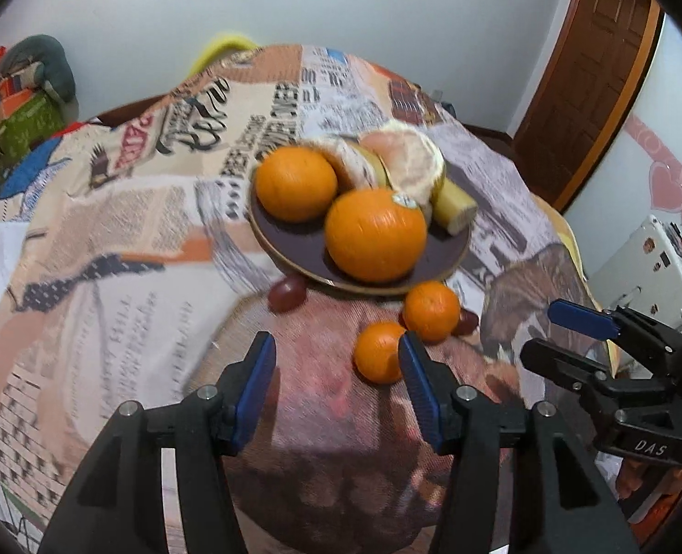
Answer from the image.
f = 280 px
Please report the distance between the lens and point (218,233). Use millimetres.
197 millimetres

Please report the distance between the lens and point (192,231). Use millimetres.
195 millimetres

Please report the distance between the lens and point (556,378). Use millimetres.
103 millimetres

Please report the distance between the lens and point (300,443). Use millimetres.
126 millimetres

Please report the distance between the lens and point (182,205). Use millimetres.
204 millimetres

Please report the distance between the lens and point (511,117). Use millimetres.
1748 millimetres

